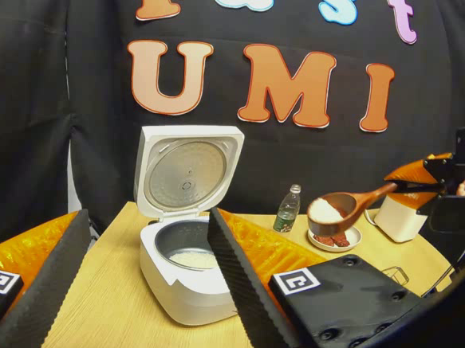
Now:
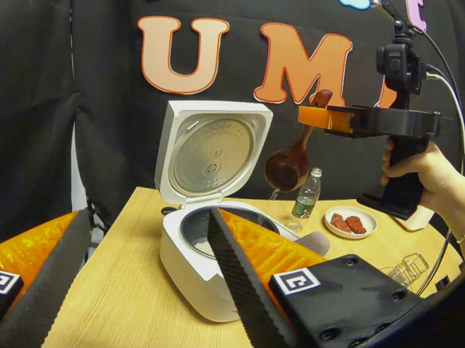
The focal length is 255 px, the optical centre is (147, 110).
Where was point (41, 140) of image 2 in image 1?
[37, 157]
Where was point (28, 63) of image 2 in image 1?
[24, 86]
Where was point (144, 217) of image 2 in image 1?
[132, 228]
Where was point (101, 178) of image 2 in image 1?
[96, 192]
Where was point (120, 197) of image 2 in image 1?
[113, 209]
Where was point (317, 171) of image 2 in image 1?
[295, 187]
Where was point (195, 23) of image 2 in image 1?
[181, 46]
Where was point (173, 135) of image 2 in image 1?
[145, 157]
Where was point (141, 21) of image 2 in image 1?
[131, 45]
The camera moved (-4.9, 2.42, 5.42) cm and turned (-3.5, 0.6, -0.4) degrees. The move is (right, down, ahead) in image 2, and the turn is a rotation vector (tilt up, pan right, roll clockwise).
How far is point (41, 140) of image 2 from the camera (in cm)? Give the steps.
Same point in image 1: (37, 157)
Lens distortion: too large to triangulate
Estimated depth ≈ 80.6 cm
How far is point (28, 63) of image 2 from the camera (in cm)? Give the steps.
Same point in image 1: (24, 86)
Lens distortion: too large to triangulate
Estimated depth ≈ 72.1 cm
